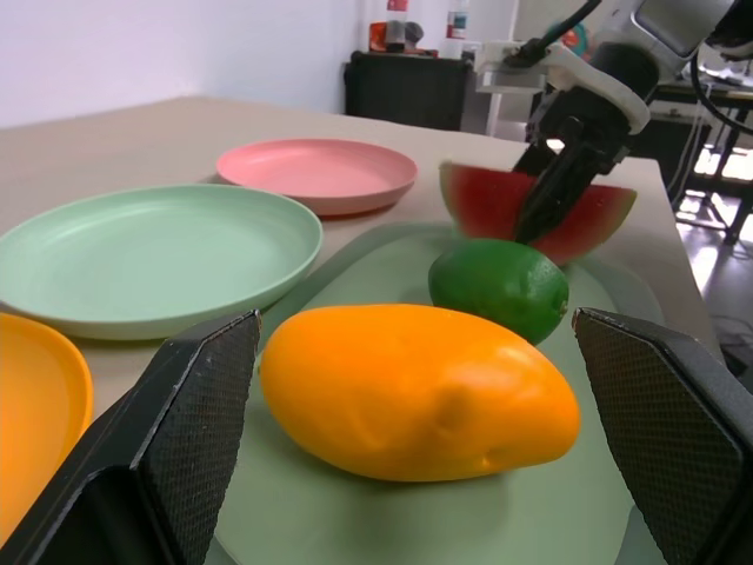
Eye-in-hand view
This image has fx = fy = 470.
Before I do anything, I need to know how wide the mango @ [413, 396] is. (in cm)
Around 6.2 centimeters across.
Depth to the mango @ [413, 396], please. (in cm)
About 13.9 centimeters from the camera.
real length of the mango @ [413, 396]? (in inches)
4.1 inches end to end.
